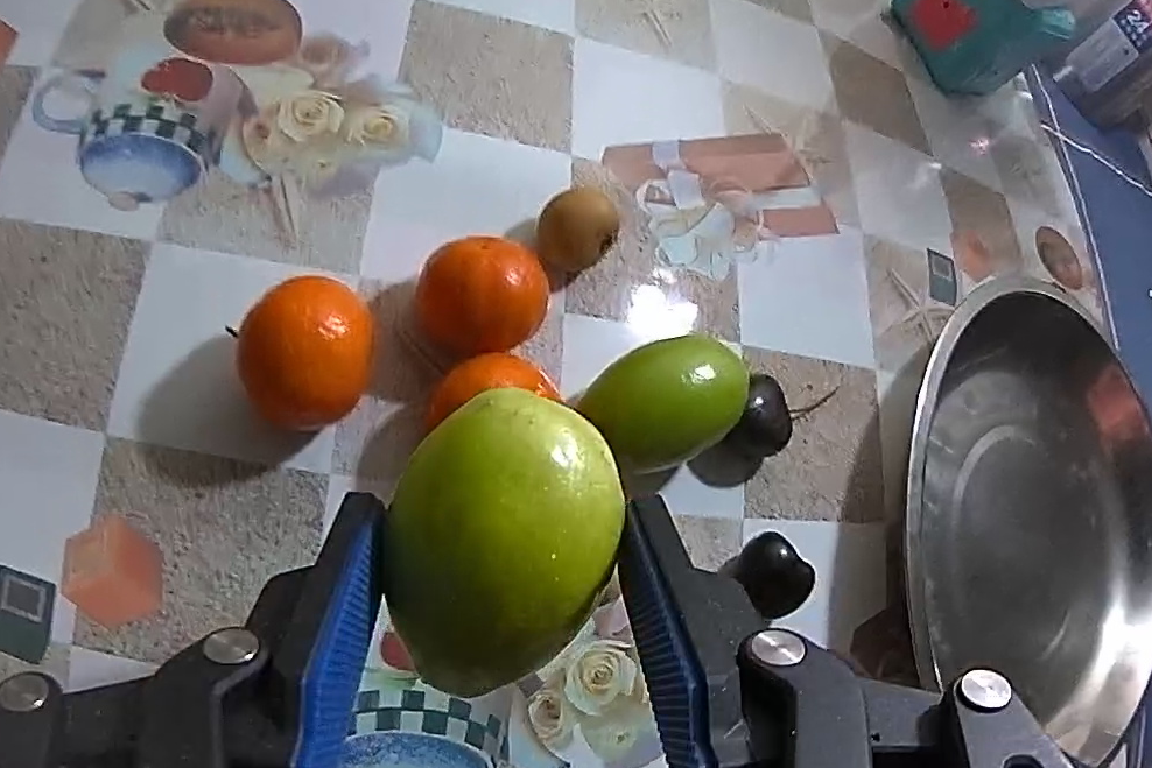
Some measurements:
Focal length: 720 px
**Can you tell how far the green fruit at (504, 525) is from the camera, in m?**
0.103 m

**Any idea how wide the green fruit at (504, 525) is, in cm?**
3.7 cm

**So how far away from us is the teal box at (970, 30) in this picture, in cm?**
31.2 cm

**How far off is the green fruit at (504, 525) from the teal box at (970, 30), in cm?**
38.9 cm

